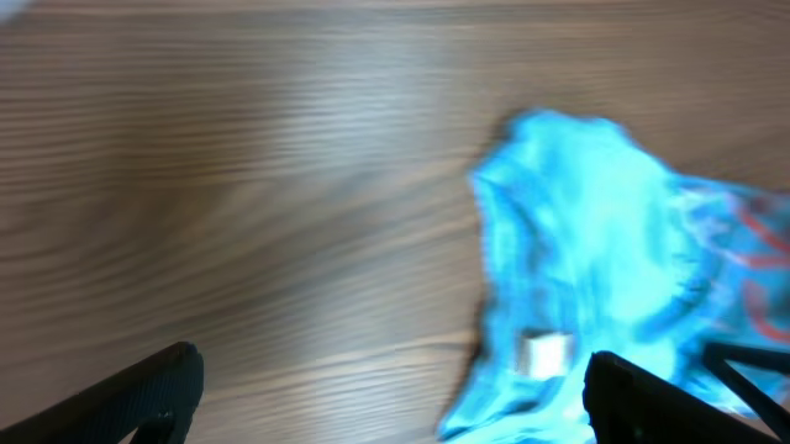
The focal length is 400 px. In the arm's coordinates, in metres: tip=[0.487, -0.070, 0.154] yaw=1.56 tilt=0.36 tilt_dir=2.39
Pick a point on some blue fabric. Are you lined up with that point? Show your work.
Blue fabric: at (637, 252)
Where the gripper would land: (332, 229)
Gap right in the image ~ 0.226 m
Gap up in the image ~ -0.027 m
Image right, in the arm's axes = (cos(yaw), sin(yaw)) = (cos(1.56), sin(1.56)) = (0.011, 1.000)
Image up, in the arm's axes = (-sin(yaw), cos(yaw)) = (-1.000, 0.011)
Move = gap right * image right + gap up * image up = 0.226 * (0.011, 1.000) + (-0.027) * (-1.000, 0.011) = (0.029, 0.226) m
Goal = tip + move = (0.487, -0.070) + (0.029, 0.226) = (0.516, 0.156) m
Distance to move = sqrt(0.029**2 + 0.226**2) = 0.228 m
Lined up (within 0.02 m)? 0.228 >= 0.02, so no
